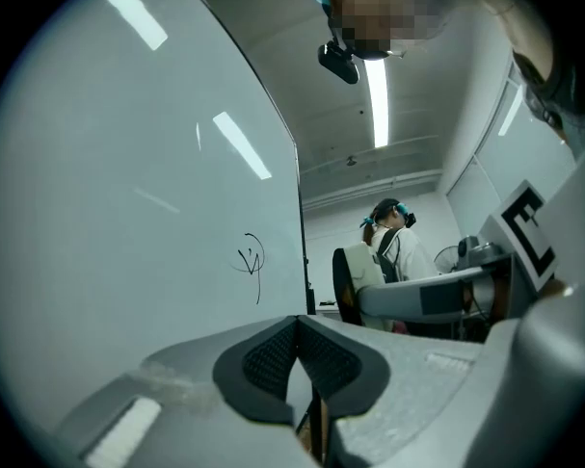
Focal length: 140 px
Is distance camera to the surface at [341, 180] smaller than 4 feet?
no
distance from camera to the surface at [347, 150]? Round it. Don't use digits.
seven feet
Which is nearer to us in this shot, the surface at [349, 177] or the surface at [216, 340]?
the surface at [216, 340]
Give the 3D distance separating the surface at [348, 112] and the surface at [347, 150]. Round it. Don't use digits.
two feet
Under 2 feet from the camera, the surface at [348, 112]?
no
